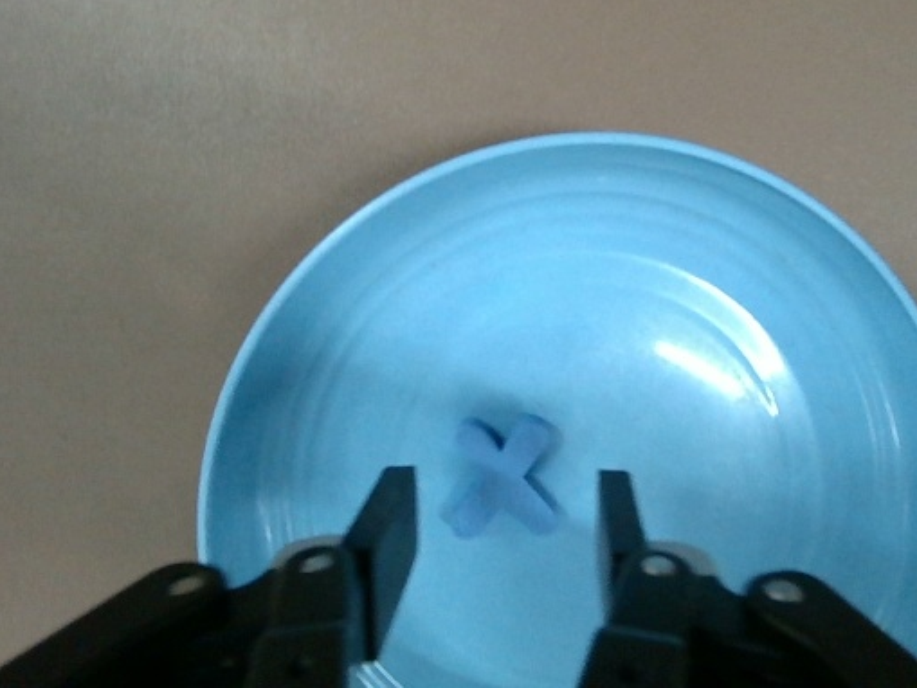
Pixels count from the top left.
Query: distance from fingertips to the blue plate near (833, 292)? (Unit: centimeters)
Result: The blue plate near (833, 292) is 10.3 cm away.
